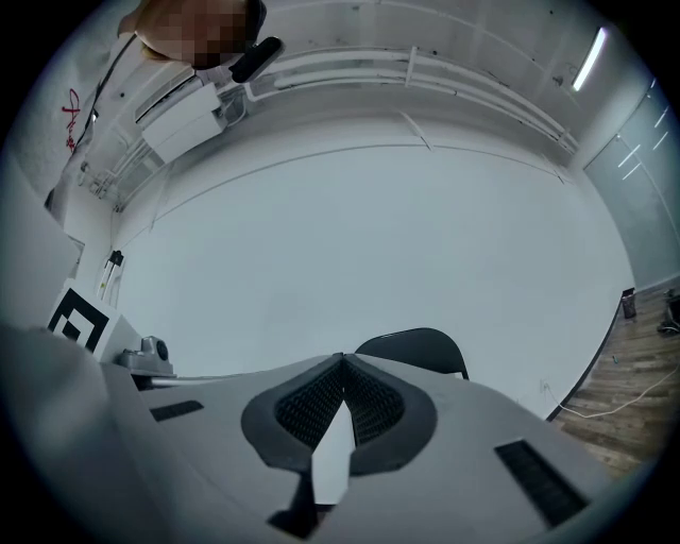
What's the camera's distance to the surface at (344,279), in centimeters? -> ~66.1 cm
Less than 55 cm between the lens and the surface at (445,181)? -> nope
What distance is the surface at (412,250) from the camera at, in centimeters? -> ~67.6 cm
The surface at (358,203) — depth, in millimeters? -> ~781 mm
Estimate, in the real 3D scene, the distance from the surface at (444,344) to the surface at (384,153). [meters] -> ~1.147 m
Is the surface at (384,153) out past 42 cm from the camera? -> yep
